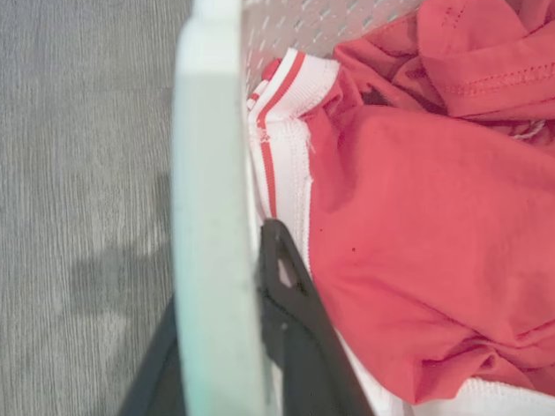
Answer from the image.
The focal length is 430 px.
For the spot at (x=424, y=30) versus the spot at (x=17, y=160), the deeper object is the spot at (x=17, y=160).
The z-distance from the camera to the spot at (x=70, y=227) is 36 cm.
The direct distance between the spot at (x=17, y=160) and the spot at (x=58, y=176) works out to 4 cm.
Along the camera's viewing axis, the spot at (x=365, y=256) is 17 cm out.
The distance between the lens and the spot at (x=93, y=67) is 37 cm.
The spot at (x=58, y=176) sits 36 cm from the camera.
From where the picture was taken, the spot at (x=142, y=265) is about 37 cm away.
